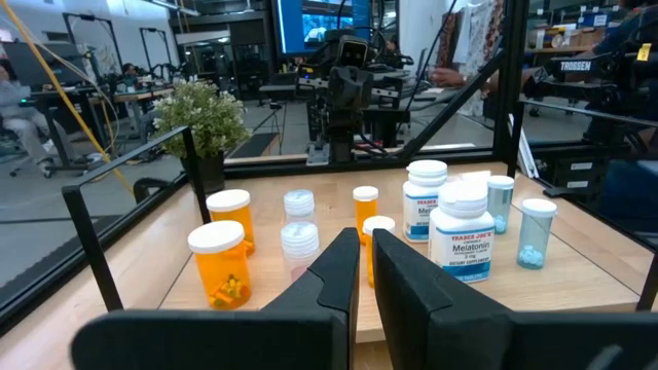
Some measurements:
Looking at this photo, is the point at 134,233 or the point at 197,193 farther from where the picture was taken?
The point at 134,233

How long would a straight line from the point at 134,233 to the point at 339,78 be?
Approx. 42.2 centimeters

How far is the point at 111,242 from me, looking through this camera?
Approx. 51.3 centimeters

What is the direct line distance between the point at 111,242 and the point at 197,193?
Approx. 21.3 centimeters

